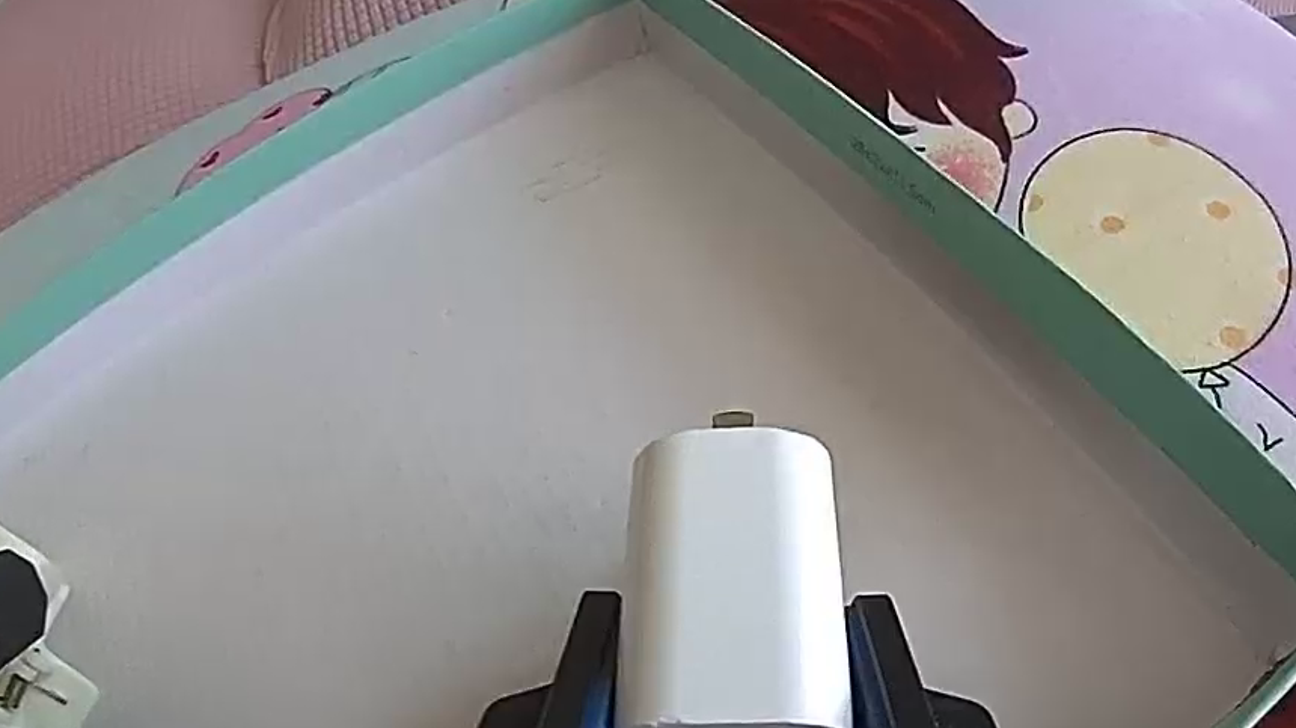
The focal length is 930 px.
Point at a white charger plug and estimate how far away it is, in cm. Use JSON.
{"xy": [734, 724], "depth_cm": 9.2}
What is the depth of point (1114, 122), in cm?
20.0
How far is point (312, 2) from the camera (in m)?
0.41
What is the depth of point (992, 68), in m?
0.22
